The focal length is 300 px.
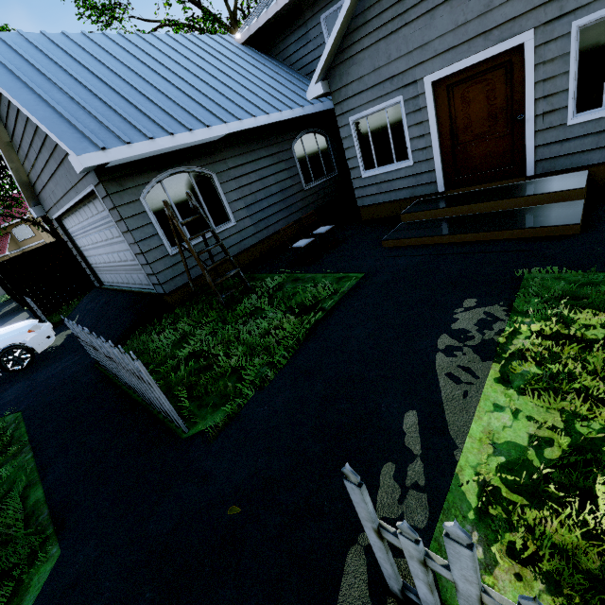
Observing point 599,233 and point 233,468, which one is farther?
point 599,233

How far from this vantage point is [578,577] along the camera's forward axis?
1460 mm

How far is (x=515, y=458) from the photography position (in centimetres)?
206

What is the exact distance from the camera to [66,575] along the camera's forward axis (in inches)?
95.7

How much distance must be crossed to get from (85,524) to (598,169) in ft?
28.2

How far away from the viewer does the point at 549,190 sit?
16.4 ft

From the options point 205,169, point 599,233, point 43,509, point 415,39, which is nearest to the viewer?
point 43,509

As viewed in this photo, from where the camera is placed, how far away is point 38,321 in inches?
310

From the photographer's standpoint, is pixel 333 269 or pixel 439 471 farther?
pixel 333 269

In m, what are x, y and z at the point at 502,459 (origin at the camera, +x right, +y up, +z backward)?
(1.38, -1.08, -2.08)

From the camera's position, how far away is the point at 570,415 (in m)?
2.17

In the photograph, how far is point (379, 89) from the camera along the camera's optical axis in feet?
21.4

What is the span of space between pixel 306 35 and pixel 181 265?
865 cm

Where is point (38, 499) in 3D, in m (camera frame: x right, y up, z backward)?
(-2.88, -2.15, -3.30)

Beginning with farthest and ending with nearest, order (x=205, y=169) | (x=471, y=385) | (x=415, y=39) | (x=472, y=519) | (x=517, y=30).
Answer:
(x=205, y=169) > (x=415, y=39) > (x=517, y=30) > (x=471, y=385) > (x=472, y=519)

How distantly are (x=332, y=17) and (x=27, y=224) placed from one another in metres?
42.9

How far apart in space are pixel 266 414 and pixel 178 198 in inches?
226

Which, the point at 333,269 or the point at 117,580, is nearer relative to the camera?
the point at 117,580

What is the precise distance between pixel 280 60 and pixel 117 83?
619 cm

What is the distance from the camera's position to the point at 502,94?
17.8 ft

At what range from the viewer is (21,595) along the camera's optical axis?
2.43m

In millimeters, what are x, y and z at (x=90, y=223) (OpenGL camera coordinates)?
(-5613, 2088, -8000)

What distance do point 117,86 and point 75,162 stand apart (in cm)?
279
